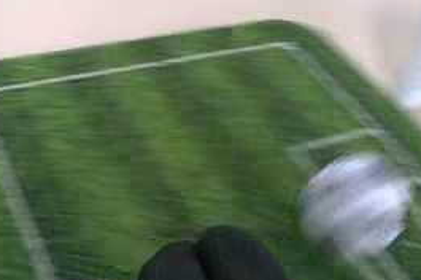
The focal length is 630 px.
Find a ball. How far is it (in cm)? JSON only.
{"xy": [356, 202], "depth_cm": 14.2}
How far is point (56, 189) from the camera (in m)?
0.157
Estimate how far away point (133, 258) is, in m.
0.145
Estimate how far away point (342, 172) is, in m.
0.146
